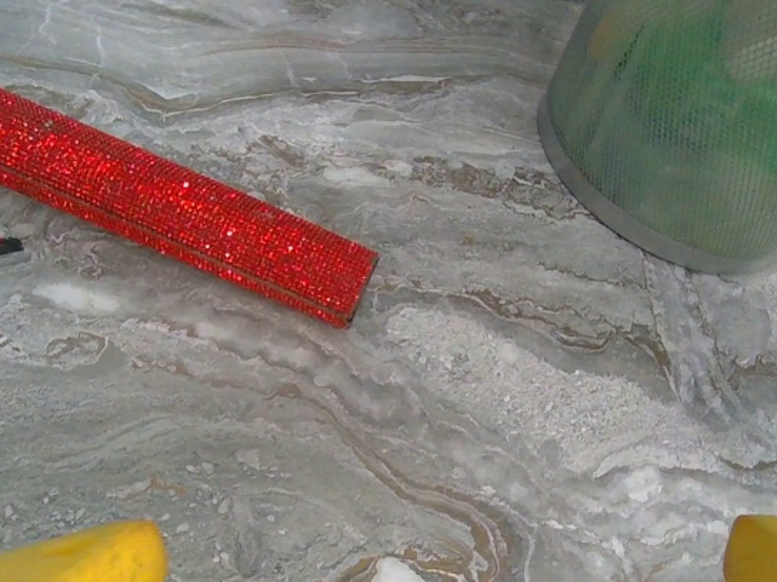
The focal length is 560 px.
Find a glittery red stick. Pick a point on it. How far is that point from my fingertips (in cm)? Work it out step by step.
Where the fingertips would meet: at (441, 550), depth: about 9.3 cm
Glittery red stick: at (29, 147), depth: about 22.5 cm
Forward = object depth - fingertip depth = 22.5 - 9.3 = 13.2 cm
Right of the fingertips: about -16.6 cm
Down from the fingertips: about -11.4 cm
Distance = sqrt(forward^2 + right^2 + down^2) = sqrt(13.2^2 + (-16.6)^2 + (-11.4)^2) = 24.1 cm
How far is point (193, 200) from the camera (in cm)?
23.5
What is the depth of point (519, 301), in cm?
31.2
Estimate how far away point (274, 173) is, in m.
0.308
